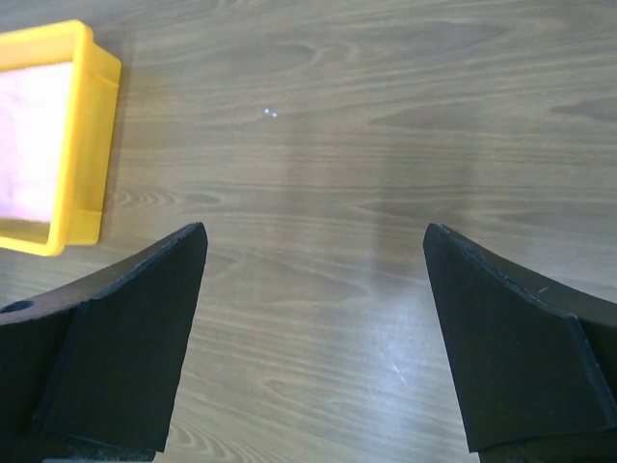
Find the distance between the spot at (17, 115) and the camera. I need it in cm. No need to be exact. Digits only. 51
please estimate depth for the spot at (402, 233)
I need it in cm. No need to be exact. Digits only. 32
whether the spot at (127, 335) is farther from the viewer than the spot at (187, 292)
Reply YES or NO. NO.
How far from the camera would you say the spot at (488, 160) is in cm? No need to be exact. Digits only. 29
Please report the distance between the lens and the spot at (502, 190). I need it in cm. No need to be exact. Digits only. 29
